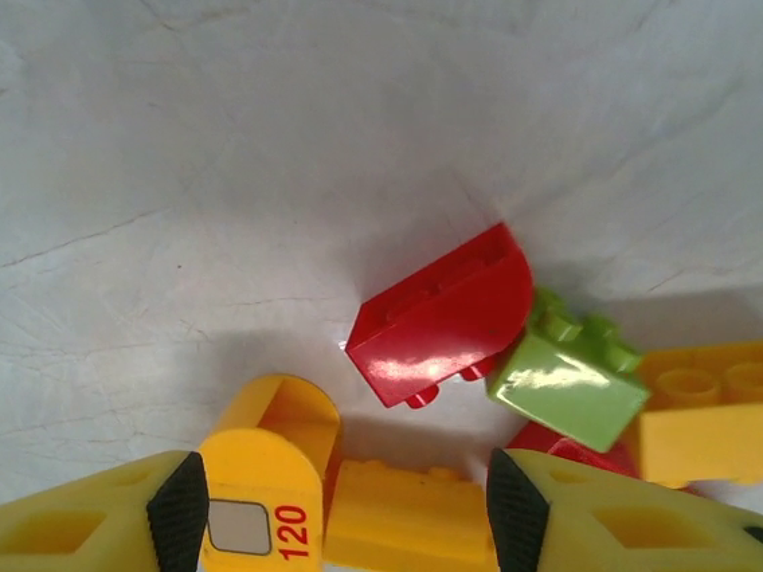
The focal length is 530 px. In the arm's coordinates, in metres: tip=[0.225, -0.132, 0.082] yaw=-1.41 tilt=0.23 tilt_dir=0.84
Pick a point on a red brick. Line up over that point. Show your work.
Red brick: at (442, 314)
Going straight down, the gripper lands at: (367, 379)
Error right in the image ~ 0.017 m
Error up in the image ~ 0.018 m
Image right, in the arm's axes = (cos(yaw), sin(yaw)) = (cos(-1.41), sin(-1.41)) = (0.160, -0.987)
Image up, in the arm's axes = (-sin(yaw), cos(yaw)) = (0.987, 0.160)
Move = error right * image right + error up * image up = 0.017 * (0.160, -0.987) + 0.018 * (0.987, 0.160) = (0.020, -0.014) m
New position = tip + move = (0.225, -0.132) + (0.020, -0.014) = (0.245, -0.146) m
Length of the move = sqrt(0.020**2 + (-0.014)**2) = 0.024 m
Lined up before moving (within 0.02 m)? 0.024 >= 0.02, so no
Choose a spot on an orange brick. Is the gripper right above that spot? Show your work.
Orange brick: at (712, 404)
Going straight down, the gripper lands at: (367, 379)
Error right in the image ~ 0.079 m
Error up in the image ~ -0.002 m
Image right, in the arm's axes = (cos(yaw), sin(yaw)) = (cos(-1.41), sin(-1.41)) = (0.160, -0.987)
Image up, in the arm's axes = (-sin(yaw), cos(yaw)) = (0.987, 0.160)
Move = error right * image right + error up * image up = 0.079 * (0.160, -0.987) + (-0.002) * (0.987, 0.160) = (0.011, -0.078) m
New position = tip + move = (0.225, -0.132) + (0.011, -0.078) = (0.236, -0.210) m
Length of the move = sqrt(0.011**2 + (-0.078)**2) = 0.079 m
Lined up (within 0.02 m)? 0.079 >= 0.02, so no
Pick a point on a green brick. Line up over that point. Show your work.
Green brick: at (564, 372)
Going straight down, the gripper lands at: (367, 379)
Error right in the image ~ 0.046 m
Error up in the image ~ 0.006 m
Image right, in the arm's axes = (cos(yaw), sin(yaw)) = (cos(-1.41), sin(-1.41)) = (0.160, -0.987)
Image up, in the arm's axes = (-sin(yaw), cos(yaw)) = (0.987, 0.160)
Move = error right * image right + error up * image up = 0.046 * (0.160, -0.987) + 0.006 * (0.987, 0.160) = (0.013, -0.044) m
New position = tip + move = (0.225, -0.132) + (0.013, -0.044) = (0.238, -0.176) m
Length of the move = sqrt(0.013**2 + (-0.044)**2) = 0.046 m
Lined up before moving (within 0.02 m)? 0.046 >= 0.02, so no
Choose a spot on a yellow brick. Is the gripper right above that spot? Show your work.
Yellow brick: at (410, 520)
Going straight down, the gripper lands at: (367, 379)
Error right in the image ~ 0.011 m
Error up in the image ~ -0.044 m
Image right, in the arm's axes = (cos(yaw), sin(yaw)) = (cos(-1.41), sin(-1.41)) = (0.160, -0.987)
Image up, in the arm's axes = (-sin(yaw), cos(yaw)) = (0.987, 0.160)
Move = error right * image right + error up * image up = 0.011 * (0.160, -0.987) + (-0.044) * (0.987, 0.160) = (-0.042, -0.018) m
New position = tip + move = (0.225, -0.132) + (-0.042, -0.018) = (0.183, -0.150) m
Length of the move = sqrt((-0.042)**2 + (-0.018)**2) = 0.046 m
Lined up (within 0.02 m)? 0.046 >= 0.02, so no
